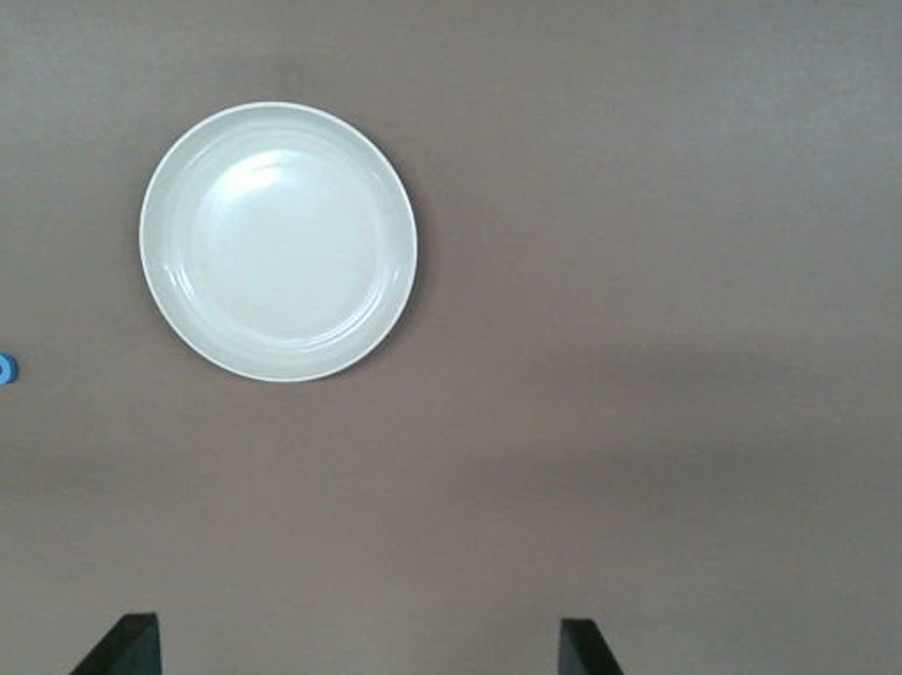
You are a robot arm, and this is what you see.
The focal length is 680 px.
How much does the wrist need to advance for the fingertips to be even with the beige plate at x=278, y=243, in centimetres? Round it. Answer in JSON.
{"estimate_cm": 36}

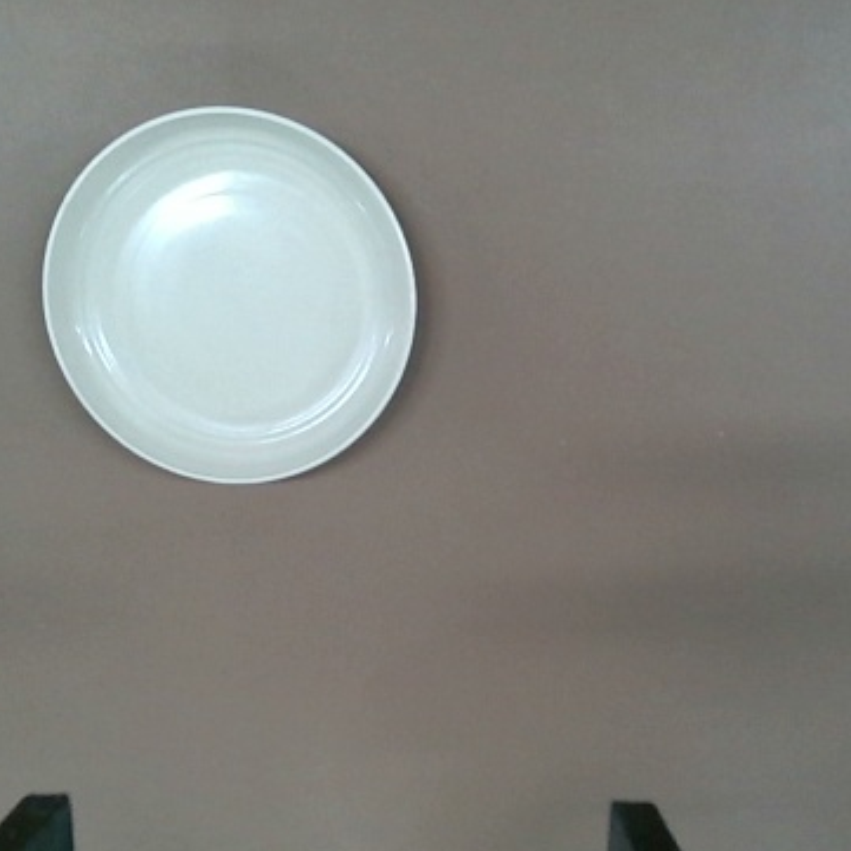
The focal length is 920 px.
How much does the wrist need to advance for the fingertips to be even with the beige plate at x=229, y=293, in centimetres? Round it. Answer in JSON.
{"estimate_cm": 36}

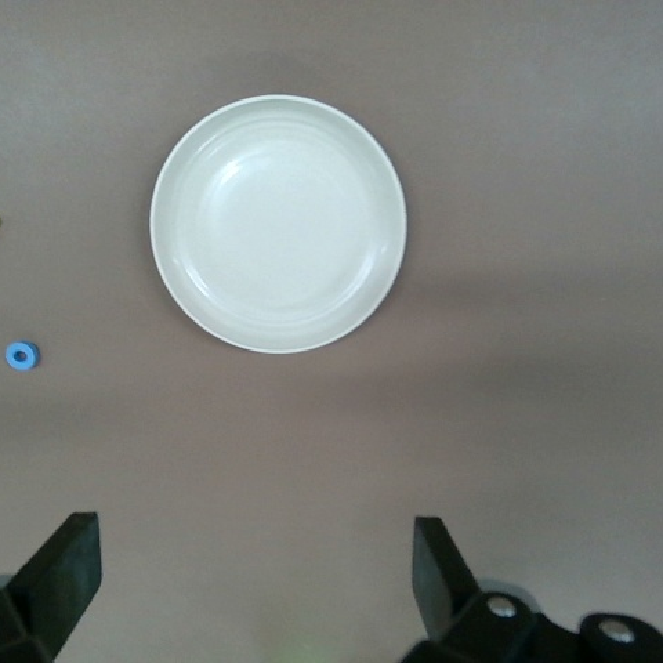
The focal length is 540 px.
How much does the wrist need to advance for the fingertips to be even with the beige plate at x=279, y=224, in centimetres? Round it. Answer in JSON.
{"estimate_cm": 29}

